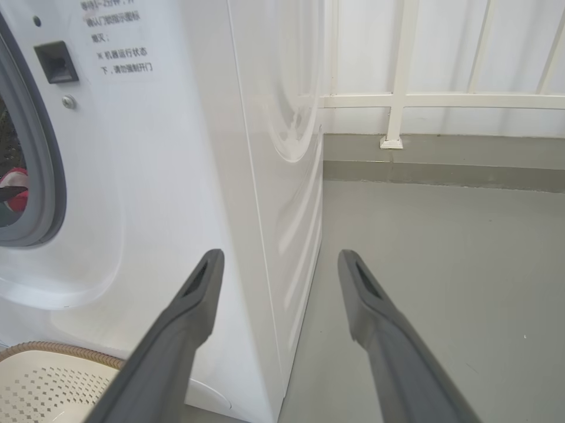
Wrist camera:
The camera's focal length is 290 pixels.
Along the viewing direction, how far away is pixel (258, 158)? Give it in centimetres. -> Looks like 22.2 cm.
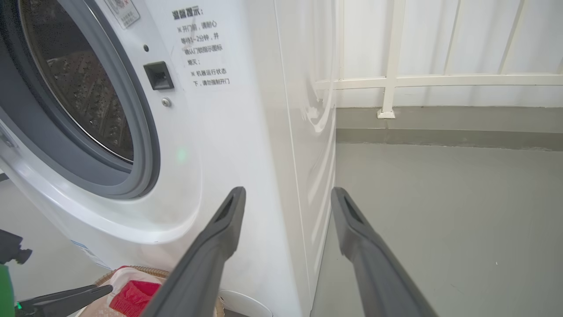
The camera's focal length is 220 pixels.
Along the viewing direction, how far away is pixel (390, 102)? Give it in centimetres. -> Looks like 100.1 cm.
